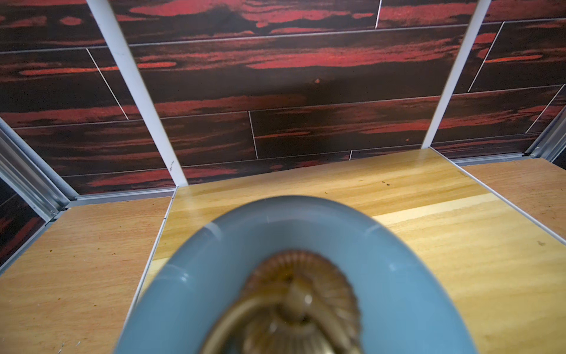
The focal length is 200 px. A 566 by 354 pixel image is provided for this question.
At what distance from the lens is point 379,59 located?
0.34 m

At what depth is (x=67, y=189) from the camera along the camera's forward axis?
1.435 feet

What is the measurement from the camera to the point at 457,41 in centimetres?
33.6

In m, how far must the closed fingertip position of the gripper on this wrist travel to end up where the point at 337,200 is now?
0.10

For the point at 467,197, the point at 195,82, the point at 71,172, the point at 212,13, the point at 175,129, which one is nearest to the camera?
the point at 467,197

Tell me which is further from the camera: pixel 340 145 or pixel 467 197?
pixel 340 145

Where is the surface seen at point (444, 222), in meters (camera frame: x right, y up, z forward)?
(0.119, -0.031, 0.154)

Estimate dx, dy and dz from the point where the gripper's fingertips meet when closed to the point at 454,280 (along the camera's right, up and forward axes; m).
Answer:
(0.101, -0.007, 0.027)

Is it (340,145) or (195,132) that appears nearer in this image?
(195,132)

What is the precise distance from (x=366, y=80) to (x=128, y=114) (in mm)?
426

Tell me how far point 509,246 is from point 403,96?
1.049 feet

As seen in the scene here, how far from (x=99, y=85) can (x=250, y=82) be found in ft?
0.80

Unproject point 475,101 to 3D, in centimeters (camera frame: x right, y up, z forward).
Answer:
(38.5, 15.3, 41.3)

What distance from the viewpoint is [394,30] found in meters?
0.31

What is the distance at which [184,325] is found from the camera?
0.239 feet

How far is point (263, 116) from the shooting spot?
0.37 metres

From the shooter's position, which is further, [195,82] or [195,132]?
[195,132]

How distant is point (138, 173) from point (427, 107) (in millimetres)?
625

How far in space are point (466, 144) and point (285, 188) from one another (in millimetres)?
532

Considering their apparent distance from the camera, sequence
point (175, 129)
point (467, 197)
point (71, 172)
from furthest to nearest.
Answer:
point (71, 172)
point (175, 129)
point (467, 197)

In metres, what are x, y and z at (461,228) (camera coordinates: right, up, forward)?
(0.128, -0.034, 0.149)

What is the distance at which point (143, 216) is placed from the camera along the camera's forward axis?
39.2 cm

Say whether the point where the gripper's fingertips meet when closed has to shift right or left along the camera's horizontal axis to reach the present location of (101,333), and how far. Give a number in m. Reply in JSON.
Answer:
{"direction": "left", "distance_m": 0.238}

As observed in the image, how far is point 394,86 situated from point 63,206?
737 millimetres

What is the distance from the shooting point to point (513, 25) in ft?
1.09

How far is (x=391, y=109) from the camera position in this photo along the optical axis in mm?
398

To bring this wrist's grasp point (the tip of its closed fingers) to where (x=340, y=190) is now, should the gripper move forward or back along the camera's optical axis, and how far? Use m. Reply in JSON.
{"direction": "forward", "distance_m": 0.089}
